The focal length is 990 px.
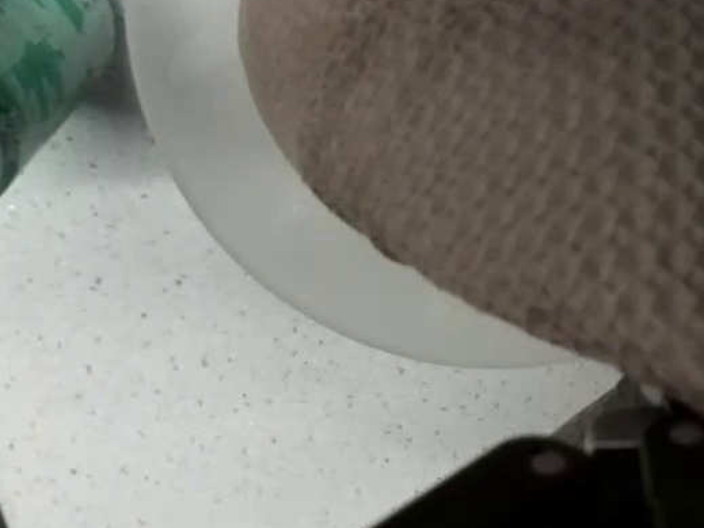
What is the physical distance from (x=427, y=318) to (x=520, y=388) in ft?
0.377

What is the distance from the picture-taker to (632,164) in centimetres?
12.7

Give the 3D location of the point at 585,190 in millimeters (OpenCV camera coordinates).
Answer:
(31, -10, 129)

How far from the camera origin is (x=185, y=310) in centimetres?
41.6

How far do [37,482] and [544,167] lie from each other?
0.381 meters

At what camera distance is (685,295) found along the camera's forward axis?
0.122m

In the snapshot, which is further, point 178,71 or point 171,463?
point 171,463

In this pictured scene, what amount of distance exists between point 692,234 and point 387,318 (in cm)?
19.7

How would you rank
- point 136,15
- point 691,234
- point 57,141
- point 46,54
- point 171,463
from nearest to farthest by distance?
1. point 691,234
2. point 136,15
3. point 46,54
4. point 57,141
5. point 171,463

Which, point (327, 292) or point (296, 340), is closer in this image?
point (327, 292)

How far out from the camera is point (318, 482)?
44.7 cm

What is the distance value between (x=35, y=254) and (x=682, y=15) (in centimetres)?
32.7

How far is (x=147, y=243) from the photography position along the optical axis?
405 millimetres

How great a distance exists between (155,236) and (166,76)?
0.126m

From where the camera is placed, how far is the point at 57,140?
0.391 m

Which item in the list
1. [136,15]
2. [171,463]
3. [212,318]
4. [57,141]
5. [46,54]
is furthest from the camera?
[171,463]

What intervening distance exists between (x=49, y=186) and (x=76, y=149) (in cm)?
1.9

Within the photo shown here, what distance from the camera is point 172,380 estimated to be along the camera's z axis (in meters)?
0.431

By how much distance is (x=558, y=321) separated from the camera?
13.1cm

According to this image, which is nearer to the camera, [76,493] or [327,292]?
[327,292]

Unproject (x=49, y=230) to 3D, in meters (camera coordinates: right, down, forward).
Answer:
(-0.114, -0.013, 0.407)

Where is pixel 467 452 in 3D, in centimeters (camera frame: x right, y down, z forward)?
(5.1, 8.3, 43.3)

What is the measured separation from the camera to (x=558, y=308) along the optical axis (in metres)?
0.130
